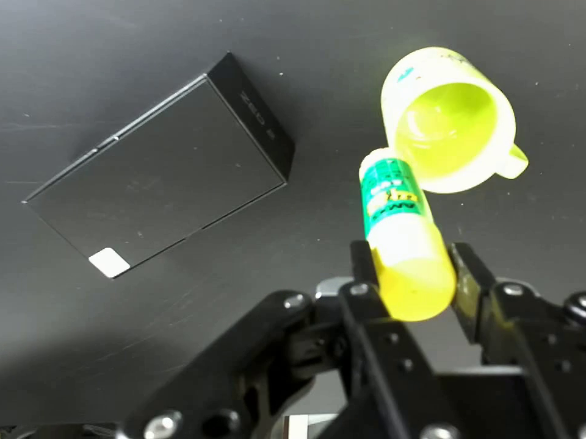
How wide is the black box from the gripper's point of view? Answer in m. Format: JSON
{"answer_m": 0.101}
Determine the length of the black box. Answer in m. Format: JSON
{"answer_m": 0.209}
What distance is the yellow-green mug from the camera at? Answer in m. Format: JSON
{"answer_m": 0.391}
